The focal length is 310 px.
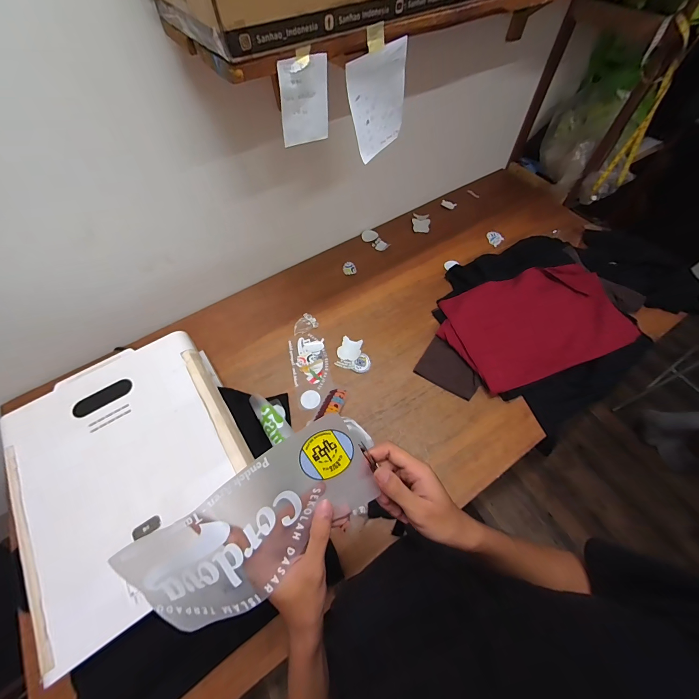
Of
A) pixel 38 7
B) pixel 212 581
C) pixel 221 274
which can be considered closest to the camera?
pixel 212 581

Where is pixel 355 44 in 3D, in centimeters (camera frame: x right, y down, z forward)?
(0.9, -43.8, 44.9)

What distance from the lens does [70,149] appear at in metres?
0.661

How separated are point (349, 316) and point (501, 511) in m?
1.192

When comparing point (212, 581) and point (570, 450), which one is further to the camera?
point (570, 450)

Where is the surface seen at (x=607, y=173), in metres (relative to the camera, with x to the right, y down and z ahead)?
(0.919, -0.625, 1.112)

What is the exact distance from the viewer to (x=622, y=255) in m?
1.156

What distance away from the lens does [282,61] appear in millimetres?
417

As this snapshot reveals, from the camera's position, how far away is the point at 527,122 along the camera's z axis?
1.270 metres

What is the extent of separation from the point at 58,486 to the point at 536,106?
6.160 feet

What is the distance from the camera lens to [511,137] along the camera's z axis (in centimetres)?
131.6

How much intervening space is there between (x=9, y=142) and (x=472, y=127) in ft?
4.956

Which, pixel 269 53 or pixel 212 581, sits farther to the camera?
pixel 269 53

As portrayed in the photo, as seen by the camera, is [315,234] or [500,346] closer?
[500,346]

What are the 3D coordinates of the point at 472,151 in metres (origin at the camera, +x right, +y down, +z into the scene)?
(0.555, -0.892, 1.405)

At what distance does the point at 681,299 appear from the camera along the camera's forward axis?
1.062m

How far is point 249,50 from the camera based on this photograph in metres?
0.383

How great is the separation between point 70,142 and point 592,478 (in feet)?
7.340

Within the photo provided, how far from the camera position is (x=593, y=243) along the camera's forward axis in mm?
1145

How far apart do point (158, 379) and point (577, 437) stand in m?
1.830

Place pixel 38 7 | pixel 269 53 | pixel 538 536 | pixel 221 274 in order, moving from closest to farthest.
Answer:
pixel 269 53 < pixel 38 7 < pixel 221 274 < pixel 538 536

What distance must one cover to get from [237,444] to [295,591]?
1.320 feet

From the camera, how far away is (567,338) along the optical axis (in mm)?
901
